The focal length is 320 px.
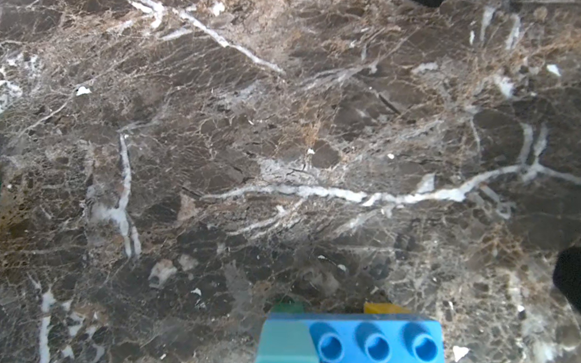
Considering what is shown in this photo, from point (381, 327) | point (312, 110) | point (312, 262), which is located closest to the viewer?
point (381, 327)

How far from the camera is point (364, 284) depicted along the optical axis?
0.174m

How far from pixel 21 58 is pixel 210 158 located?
147mm

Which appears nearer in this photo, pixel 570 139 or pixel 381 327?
pixel 381 327

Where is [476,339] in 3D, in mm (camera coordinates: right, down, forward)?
(96, 77, 166)

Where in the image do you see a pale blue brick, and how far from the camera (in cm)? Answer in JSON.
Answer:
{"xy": [285, 345], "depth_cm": 8.4}

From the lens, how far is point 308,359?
0.074 metres

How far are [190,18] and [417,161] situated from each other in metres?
0.168

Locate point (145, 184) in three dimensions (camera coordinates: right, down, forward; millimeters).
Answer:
(-87, 2, 189)

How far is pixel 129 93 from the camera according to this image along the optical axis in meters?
0.204

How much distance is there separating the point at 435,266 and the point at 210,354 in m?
0.129

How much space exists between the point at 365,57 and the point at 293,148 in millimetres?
72

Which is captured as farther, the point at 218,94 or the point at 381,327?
the point at 218,94

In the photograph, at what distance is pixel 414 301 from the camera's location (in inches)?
6.74

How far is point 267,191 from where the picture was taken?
0.187m

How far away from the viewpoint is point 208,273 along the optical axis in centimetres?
17.6

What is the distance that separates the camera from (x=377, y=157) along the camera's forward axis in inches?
7.49

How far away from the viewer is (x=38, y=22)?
21.8 cm
